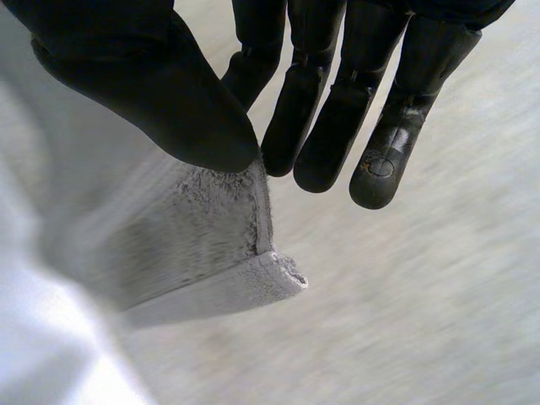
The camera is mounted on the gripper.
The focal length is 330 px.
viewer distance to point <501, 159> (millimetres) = 519
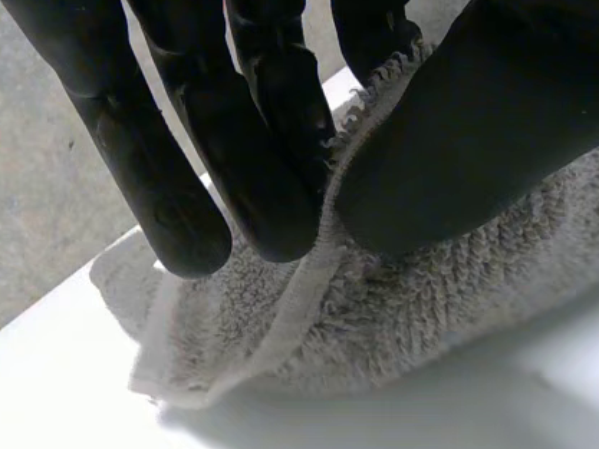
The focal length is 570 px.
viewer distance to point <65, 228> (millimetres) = 587
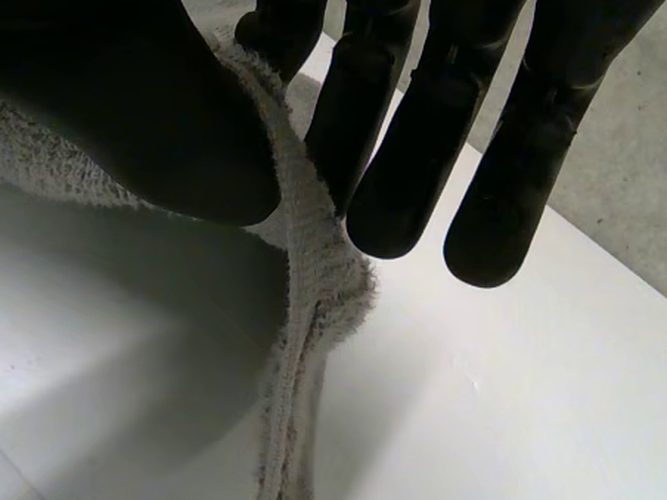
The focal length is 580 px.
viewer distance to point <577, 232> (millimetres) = 573
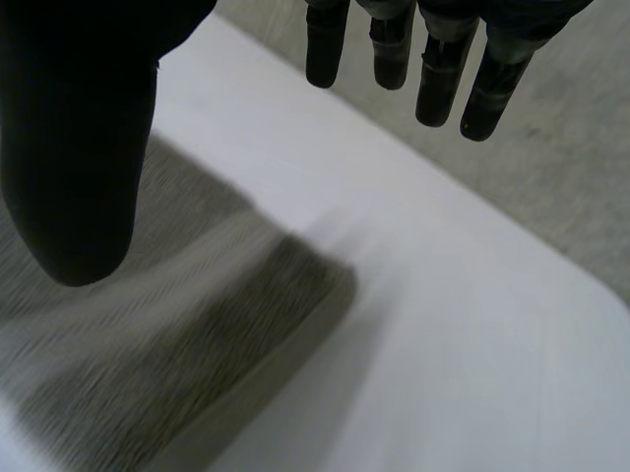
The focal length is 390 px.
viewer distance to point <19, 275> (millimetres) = 197
